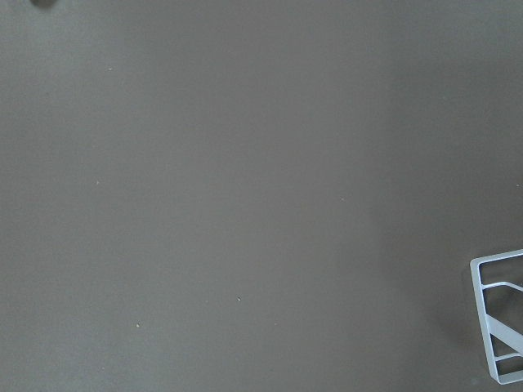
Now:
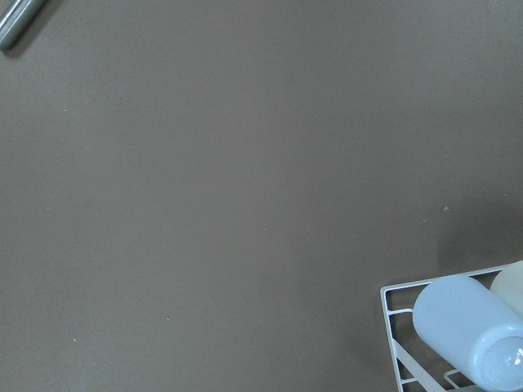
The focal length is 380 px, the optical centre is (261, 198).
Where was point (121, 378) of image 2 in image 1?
[190, 364]
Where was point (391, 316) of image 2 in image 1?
[484, 290]
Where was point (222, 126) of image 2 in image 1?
[293, 83]
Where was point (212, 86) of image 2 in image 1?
[280, 35]
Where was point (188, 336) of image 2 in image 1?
[262, 317]
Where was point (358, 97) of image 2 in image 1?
[448, 45]
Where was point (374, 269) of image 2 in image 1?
[465, 239]
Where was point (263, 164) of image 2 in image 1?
[341, 125]
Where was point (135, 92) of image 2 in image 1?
[190, 45]
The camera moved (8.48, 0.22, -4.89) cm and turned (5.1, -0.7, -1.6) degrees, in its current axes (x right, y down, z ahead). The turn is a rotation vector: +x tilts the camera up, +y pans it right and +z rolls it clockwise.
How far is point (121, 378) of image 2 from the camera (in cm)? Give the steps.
Match in image 1: (190, 364)
Lens distortion: small
With the camera's turn undone = (190, 364) rotated by (-5.1, 0.7, 1.6) degrees = (186, 403)
Disparity in x = 186 - 121 = 65 px
Pixels from centre = 186 - 261 = -75 px
Depth = (focal length · move right - pixels from centre · move ahead) / disparity = (380 · 8.48 - (-75) · (-4.89)) / 65 = (3222.4 - 366.75) / 65 = 2855.65 / 65 = 43.9 cm
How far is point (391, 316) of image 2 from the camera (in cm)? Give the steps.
Match in image 1: (484, 290)
Lens distortion: small
With the camera's turn undone = (484, 290) rotated by (-5.1, 0.7, 1.6) degrees = (493, 334)
Disparity in x = 493 - 391 = 102 px
Pixels from centre = 493 - 261 = 232 px
Depth = (focal length · move right - pixels from centre · move ahead) / disparity = (380 · 8.48 - 232 · (-4.89)) / 102 = (3222.4 - (-1134.48)) / 102 = 4356.88 / 102 = 42.7 cm
